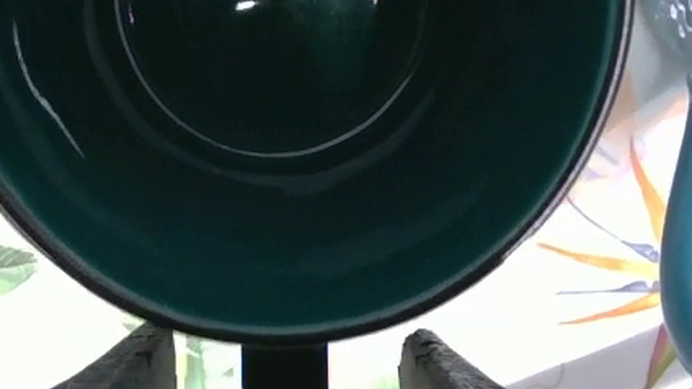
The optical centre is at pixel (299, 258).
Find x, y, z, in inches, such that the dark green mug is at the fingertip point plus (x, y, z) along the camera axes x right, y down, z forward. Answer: (-0.1, -2.5, 0.3)
